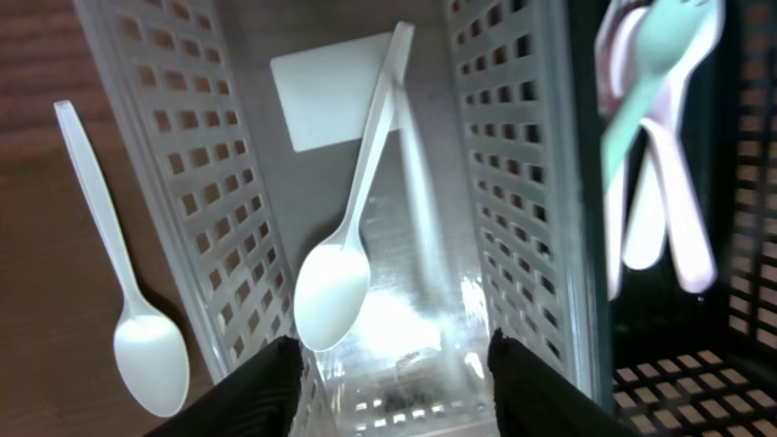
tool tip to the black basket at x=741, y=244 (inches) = 8.5
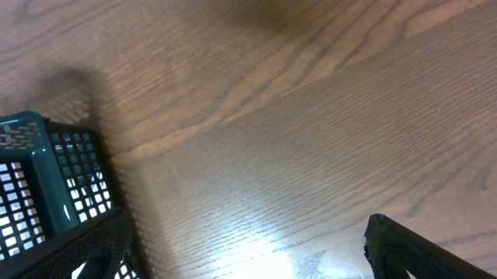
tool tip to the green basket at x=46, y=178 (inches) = 13.5
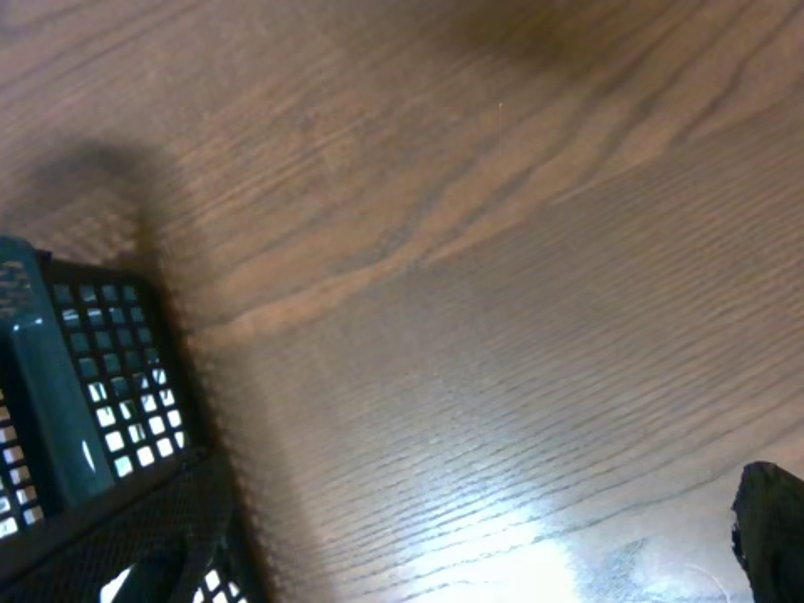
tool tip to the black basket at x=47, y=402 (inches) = 13.4
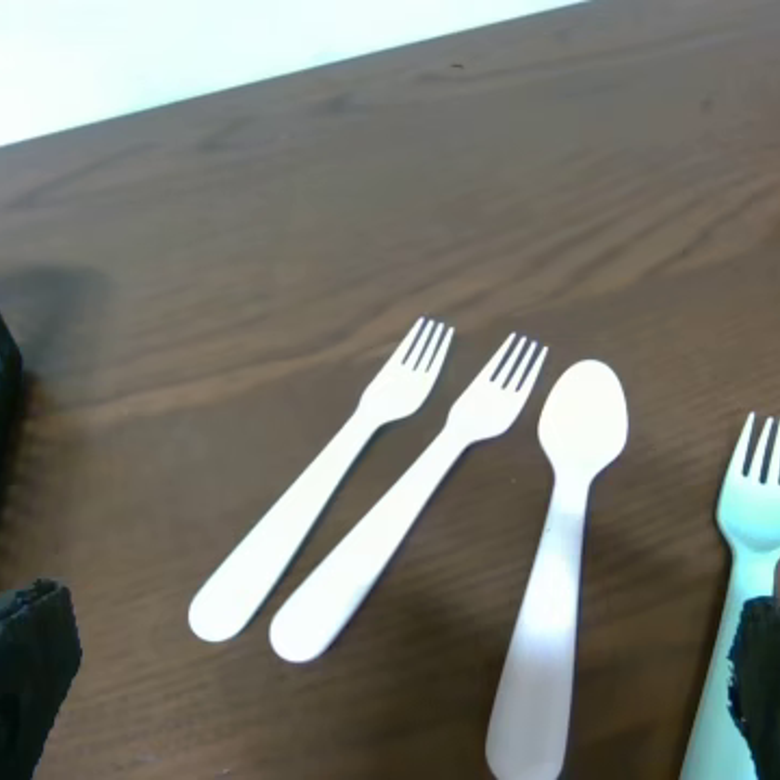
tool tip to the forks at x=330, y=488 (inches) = 7.2
